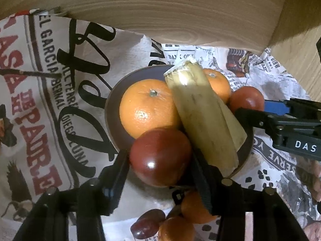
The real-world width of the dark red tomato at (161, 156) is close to 0.042 m.
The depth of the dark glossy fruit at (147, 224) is 0.103 m.
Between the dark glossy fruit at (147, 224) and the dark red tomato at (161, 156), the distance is 0.067 m.
